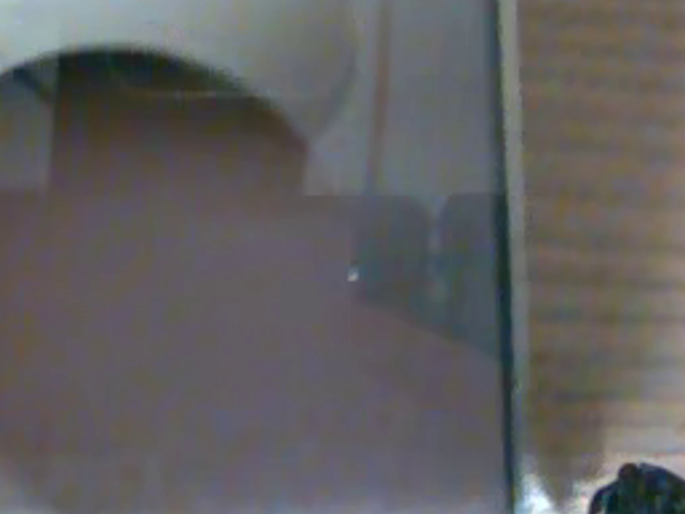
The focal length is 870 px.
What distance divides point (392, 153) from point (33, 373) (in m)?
0.044

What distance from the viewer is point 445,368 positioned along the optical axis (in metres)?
0.098

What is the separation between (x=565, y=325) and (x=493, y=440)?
15 mm

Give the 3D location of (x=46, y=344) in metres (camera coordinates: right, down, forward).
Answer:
(-0.031, 0.009, 0.088)

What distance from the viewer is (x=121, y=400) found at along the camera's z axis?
9.2cm

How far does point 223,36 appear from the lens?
0.083 m

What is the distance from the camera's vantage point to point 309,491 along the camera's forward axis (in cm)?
9.9

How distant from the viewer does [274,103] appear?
0.086 m

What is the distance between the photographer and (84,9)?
0.262ft

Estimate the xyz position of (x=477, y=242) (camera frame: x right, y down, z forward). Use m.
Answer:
(0.014, -0.002, 0.095)

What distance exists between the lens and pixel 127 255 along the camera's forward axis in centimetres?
8.8

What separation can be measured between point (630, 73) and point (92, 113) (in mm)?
57

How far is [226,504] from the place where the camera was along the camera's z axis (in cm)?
9.7

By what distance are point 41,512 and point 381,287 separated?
0.146 ft

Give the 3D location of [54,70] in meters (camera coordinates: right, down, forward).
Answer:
(-0.028, -0.018, 0.081)

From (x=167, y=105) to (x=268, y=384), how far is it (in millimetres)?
32

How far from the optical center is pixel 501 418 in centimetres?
10.2
